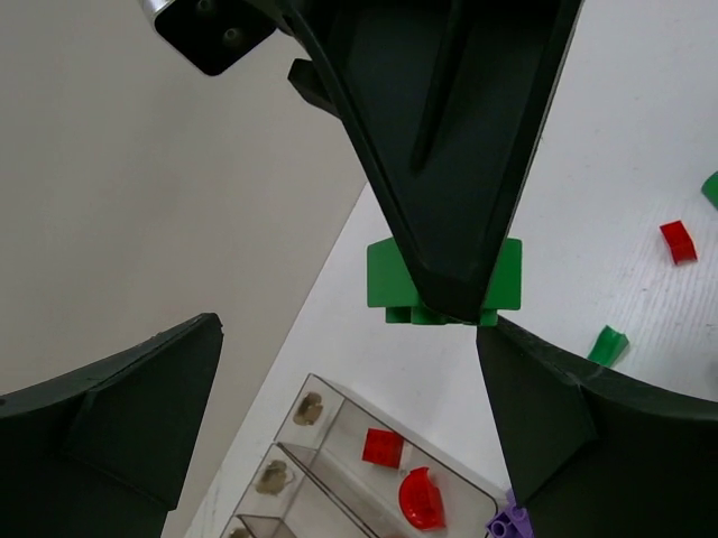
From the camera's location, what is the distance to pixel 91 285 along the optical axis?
421mm

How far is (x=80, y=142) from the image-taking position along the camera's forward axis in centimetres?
39.0

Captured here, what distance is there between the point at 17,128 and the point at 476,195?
0.419 metres

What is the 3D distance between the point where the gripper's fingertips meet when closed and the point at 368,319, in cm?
38.1

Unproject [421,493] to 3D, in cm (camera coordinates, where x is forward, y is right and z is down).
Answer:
(37.8, 5.1, 18.9)

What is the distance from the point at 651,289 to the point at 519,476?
31.7 cm

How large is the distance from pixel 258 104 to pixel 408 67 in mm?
447

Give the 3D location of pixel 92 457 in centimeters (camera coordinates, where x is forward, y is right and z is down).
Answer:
(8.2, -5.1, 3.4)

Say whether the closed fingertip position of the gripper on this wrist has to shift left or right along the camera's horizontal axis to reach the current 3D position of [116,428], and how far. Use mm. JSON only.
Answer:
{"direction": "left", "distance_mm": 45}

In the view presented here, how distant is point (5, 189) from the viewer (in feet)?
1.183

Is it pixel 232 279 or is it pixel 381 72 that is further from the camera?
pixel 232 279

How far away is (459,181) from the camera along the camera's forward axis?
9.5 cm

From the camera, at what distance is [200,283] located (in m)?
0.499

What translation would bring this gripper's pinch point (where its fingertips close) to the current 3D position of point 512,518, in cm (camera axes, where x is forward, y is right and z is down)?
(11.1, 9.6, 13.0)

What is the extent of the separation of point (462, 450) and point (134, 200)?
0.394 metres

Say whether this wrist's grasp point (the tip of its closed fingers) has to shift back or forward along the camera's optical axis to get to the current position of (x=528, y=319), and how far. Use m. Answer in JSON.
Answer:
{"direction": "forward", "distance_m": 0.259}

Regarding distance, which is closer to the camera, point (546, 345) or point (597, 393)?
point (597, 393)

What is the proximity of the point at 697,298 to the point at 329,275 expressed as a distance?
40.9cm

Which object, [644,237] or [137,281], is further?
[137,281]

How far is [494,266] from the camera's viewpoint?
9.4 centimetres

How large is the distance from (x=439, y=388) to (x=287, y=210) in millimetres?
289

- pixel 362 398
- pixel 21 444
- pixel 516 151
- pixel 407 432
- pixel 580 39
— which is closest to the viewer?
pixel 21 444

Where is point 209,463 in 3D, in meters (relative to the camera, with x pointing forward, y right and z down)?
(0.562, -0.197, 0.243)

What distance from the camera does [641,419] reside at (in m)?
0.062

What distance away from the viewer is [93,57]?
15.10 inches

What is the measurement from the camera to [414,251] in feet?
0.315

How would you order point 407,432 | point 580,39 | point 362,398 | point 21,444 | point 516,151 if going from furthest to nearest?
point 580,39 → point 362,398 → point 407,432 → point 516,151 → point 21,444
